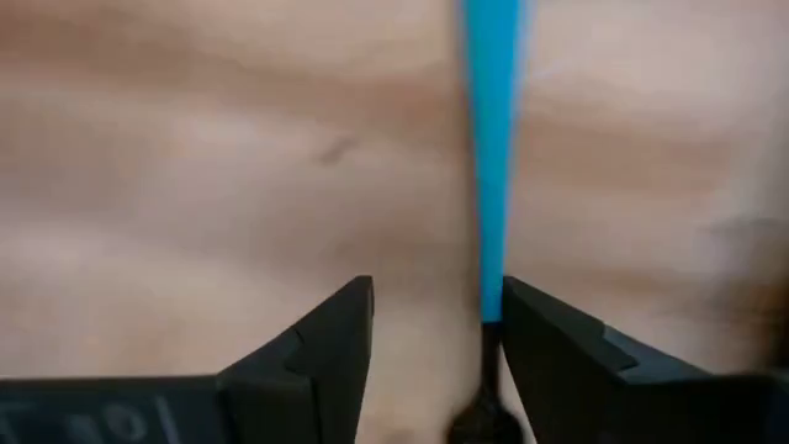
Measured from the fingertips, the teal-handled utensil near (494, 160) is 4.1cm away.
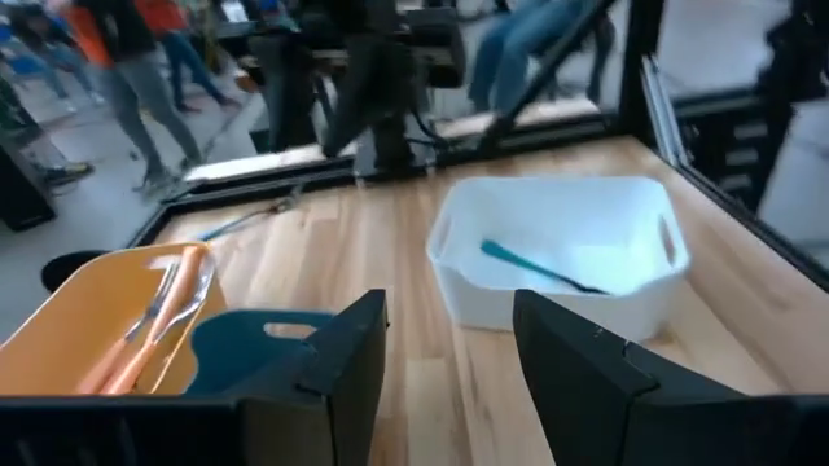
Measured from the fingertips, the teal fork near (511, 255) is 34.6cm away.
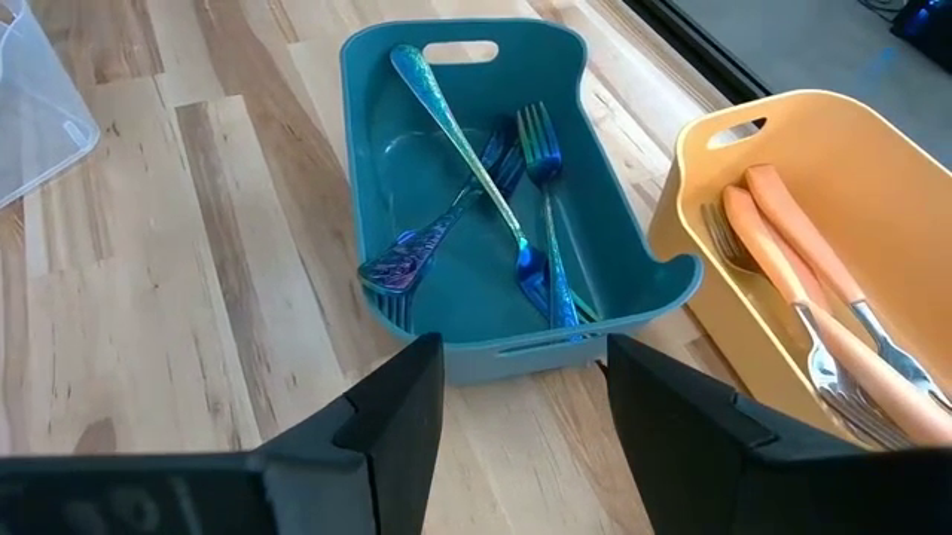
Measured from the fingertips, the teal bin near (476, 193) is 17.6cm away.
